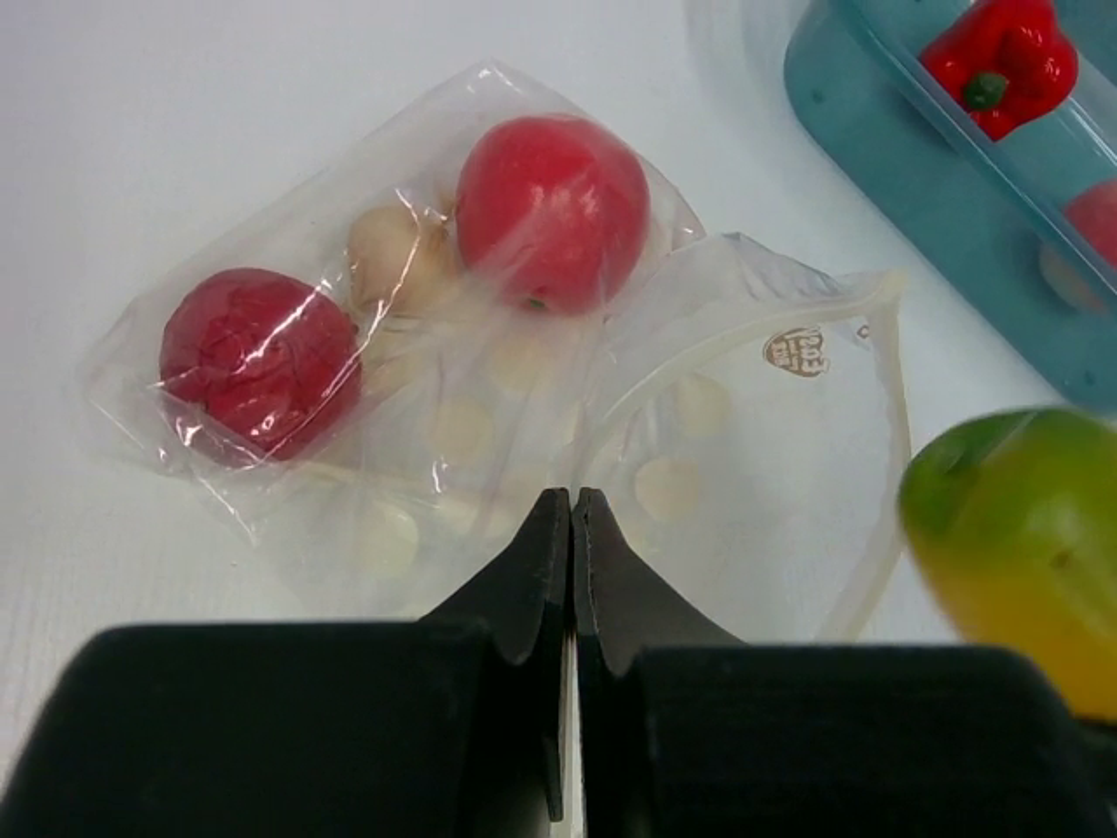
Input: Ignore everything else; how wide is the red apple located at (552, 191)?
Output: 7.7 cm.
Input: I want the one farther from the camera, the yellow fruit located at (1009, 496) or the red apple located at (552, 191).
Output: The red apple.
